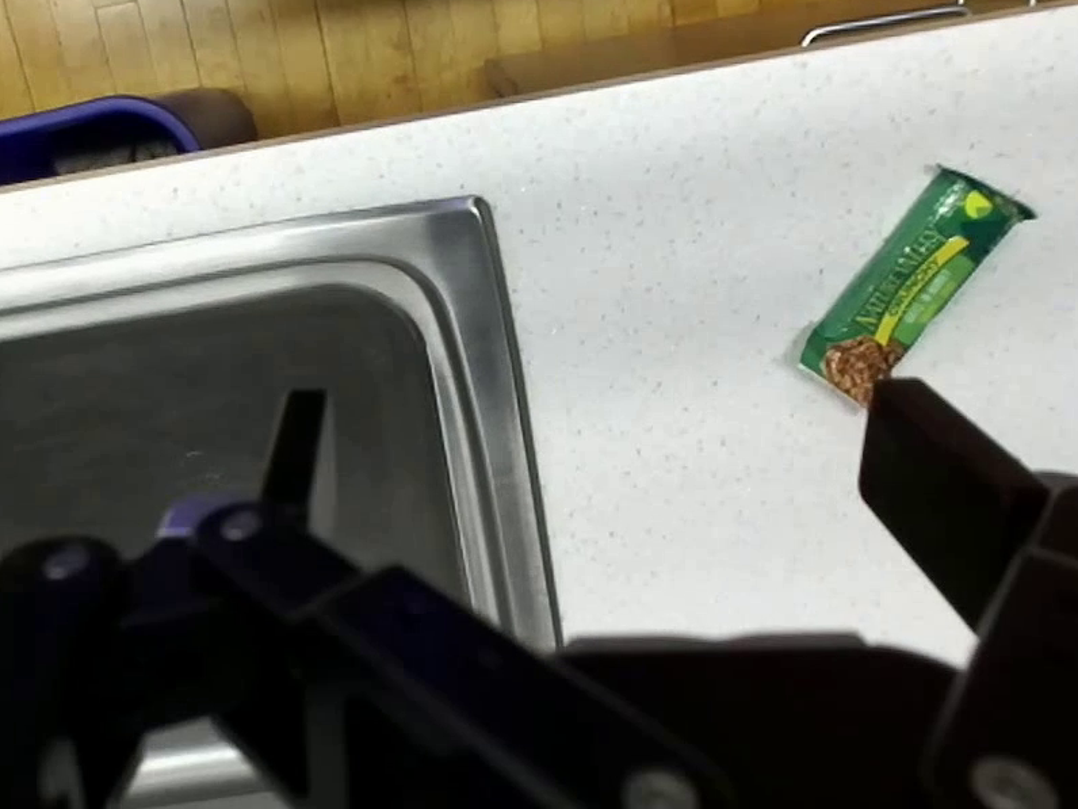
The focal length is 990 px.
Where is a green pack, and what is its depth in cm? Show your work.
Position in the image: (916, 289)
Opposite edges: (831, 387), (991, 185)
Size in pixels = √((991 − 831)² + (387 − 185)²) = 258 px
Real size ≈ 12.8 cm
Depth = focal length × real size / size in pixels = 990 × 12.8 / 258 = 49.1 cm
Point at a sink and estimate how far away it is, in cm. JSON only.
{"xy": [490, 415], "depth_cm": 55.7}
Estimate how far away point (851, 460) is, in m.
0.57
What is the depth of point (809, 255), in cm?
53.0
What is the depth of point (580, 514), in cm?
57.8
